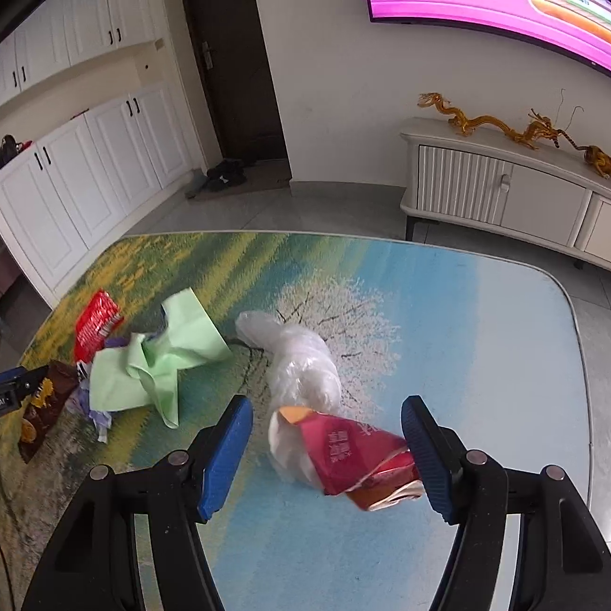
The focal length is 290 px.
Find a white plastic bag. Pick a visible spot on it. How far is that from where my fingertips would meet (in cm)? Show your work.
Where the fingertips would meet: pixel (329, 407), depth: about 12.9 cm
White plastic bag: pixel (301, 376), depth: about 13.0 cm
Ahead = object depth - fingertip depth = 13.0 - 12.9 = 0.1 cm
Right of the fingertips: about -1.2 cm
Down from the fingertips: about -1.4 cm
Distance = sqrt(ahead^2 + right^2 + down^2) = sqrt(0.1^2 + (-1.2)^2 + (-1.4)^2) = 1.8 cm
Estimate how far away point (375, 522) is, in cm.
10.9
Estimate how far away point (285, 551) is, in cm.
10.4
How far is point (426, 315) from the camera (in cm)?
17.9
